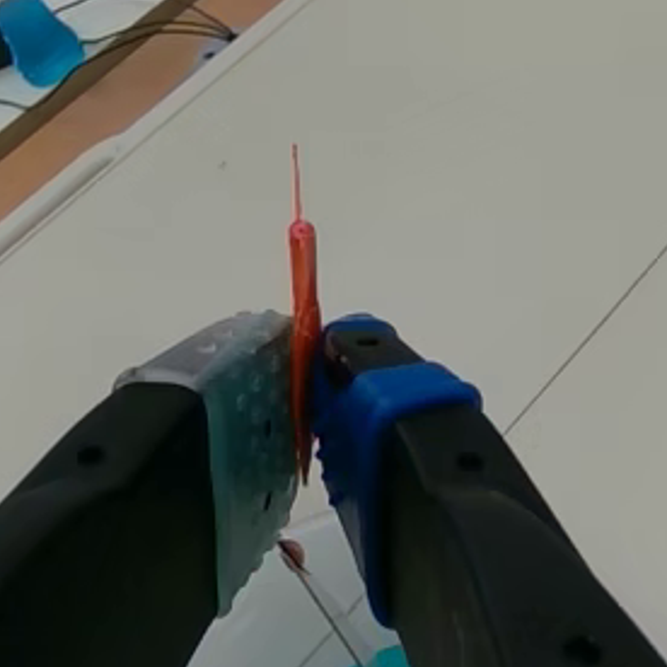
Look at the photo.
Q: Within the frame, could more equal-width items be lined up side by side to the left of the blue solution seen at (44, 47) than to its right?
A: no
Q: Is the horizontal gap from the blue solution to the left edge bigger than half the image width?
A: no
